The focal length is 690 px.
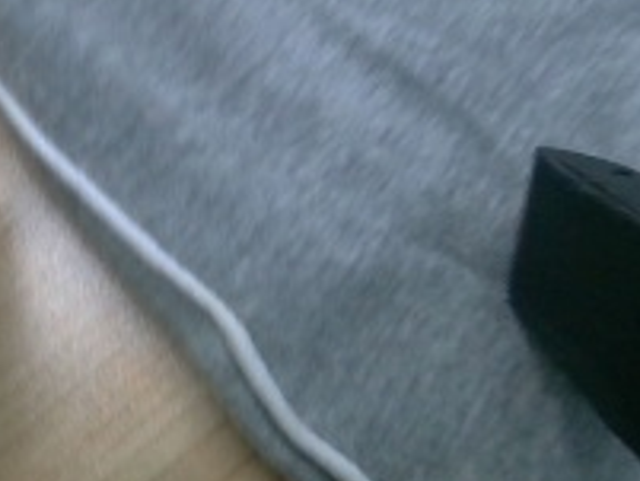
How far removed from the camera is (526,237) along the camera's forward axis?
0.099 m

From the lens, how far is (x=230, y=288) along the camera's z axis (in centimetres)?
9.6

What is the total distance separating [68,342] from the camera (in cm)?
10.0

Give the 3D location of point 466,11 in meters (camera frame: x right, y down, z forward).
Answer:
(0.024, -0.038, 0.117)

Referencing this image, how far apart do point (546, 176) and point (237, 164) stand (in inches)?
1.62

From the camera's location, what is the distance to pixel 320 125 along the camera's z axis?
0.105m

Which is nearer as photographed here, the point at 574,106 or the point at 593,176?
the point at 593,176

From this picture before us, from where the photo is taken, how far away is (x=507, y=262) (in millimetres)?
105

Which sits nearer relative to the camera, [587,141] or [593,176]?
[593,176]

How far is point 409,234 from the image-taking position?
10.3cm

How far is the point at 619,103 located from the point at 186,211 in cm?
7.0

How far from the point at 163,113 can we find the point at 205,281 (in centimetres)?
2.6

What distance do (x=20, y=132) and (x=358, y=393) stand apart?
6.4 centimetres

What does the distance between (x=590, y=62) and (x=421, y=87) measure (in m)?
0.029

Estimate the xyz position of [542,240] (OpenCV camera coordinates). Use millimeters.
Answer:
(28, 0, 96)

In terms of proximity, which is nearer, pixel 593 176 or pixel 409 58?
pixel 593 176

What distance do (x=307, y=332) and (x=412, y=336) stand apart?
1.4 centimetres

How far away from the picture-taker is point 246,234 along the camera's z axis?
0.098m

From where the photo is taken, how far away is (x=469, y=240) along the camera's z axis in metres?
0.104

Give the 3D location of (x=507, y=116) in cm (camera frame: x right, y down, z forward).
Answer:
(2.8, -1.9, 11.1)

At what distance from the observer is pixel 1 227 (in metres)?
0.102
